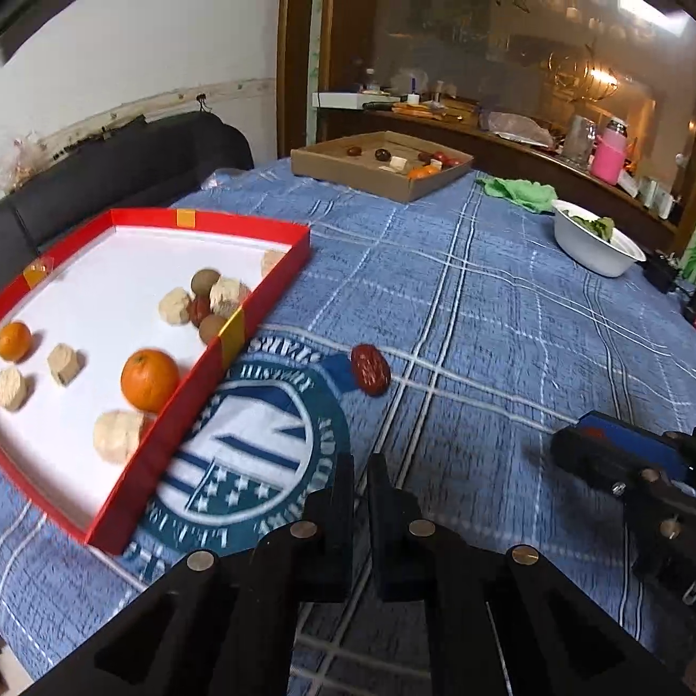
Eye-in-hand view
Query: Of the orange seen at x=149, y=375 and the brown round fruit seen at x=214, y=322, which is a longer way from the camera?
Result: brown round fruit
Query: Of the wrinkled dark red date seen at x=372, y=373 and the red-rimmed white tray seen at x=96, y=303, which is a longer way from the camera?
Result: red-rimmed white tray
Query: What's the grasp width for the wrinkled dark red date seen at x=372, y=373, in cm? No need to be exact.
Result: 2
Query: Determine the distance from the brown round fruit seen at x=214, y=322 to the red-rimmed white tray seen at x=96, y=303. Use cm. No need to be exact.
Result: 14
